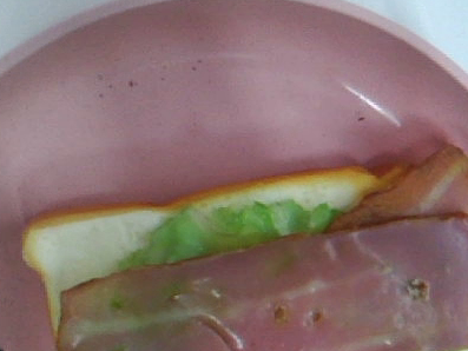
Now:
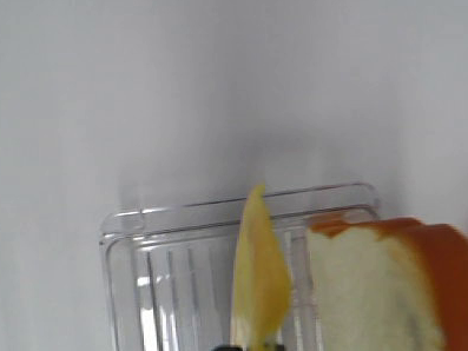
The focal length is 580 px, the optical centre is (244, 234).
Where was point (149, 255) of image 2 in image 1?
out of view
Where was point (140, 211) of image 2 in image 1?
out of view
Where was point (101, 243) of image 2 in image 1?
out of view
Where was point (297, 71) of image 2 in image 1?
out of view
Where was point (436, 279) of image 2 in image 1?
out of view
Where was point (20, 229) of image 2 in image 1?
out of view
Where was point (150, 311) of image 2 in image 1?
out of view
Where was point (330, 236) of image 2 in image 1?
out of view
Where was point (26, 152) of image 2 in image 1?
out of view
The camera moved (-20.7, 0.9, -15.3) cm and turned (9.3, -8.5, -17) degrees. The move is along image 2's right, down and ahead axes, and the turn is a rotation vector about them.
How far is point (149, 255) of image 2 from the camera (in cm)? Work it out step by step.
Match in image 1: out of view, so can't triangulate
Estimated depth: about 31.8 cm
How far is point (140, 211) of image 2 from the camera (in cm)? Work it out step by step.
Match in image 1: out of view, so can't triangulate
Estimated depth: about 31.6 cm
